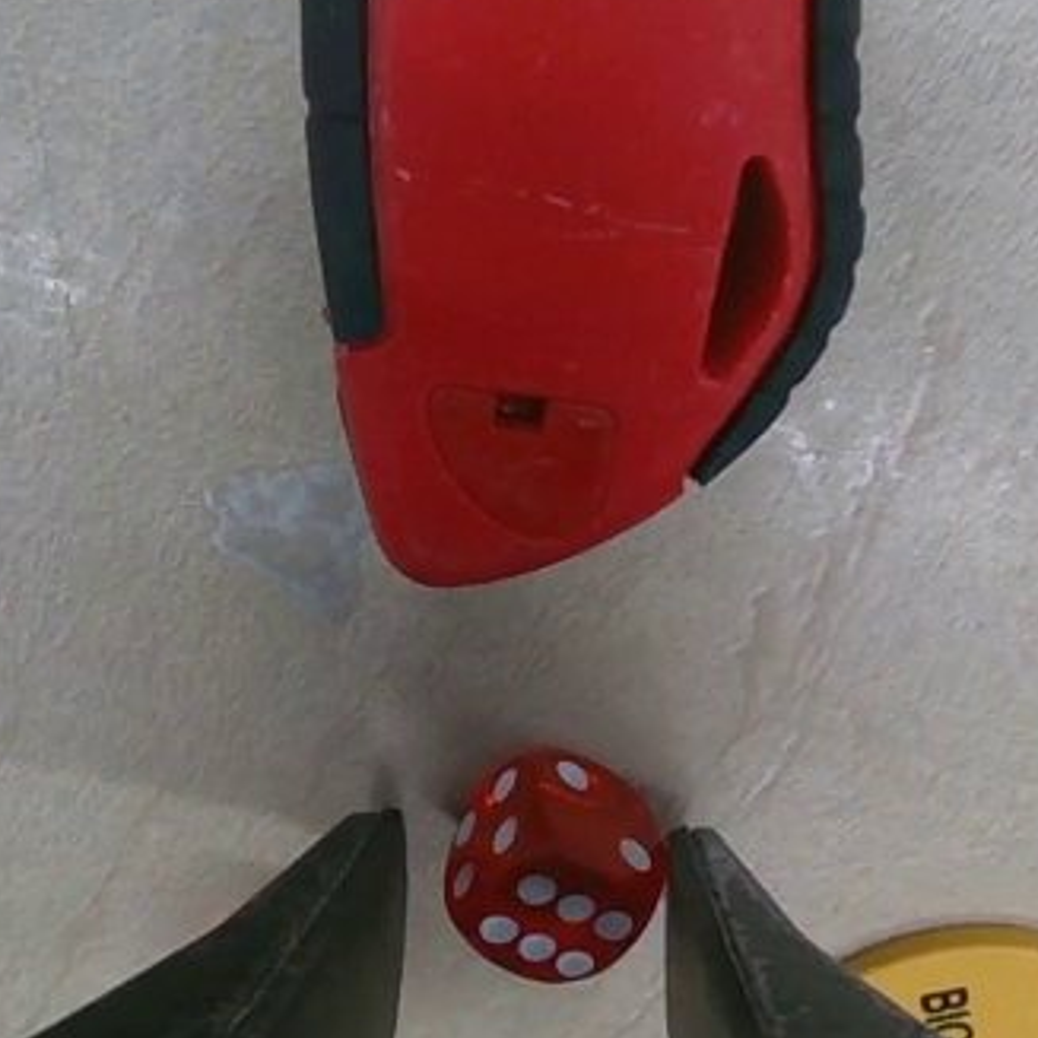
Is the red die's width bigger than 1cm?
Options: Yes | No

Yes

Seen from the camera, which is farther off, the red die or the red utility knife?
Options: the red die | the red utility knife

the red die

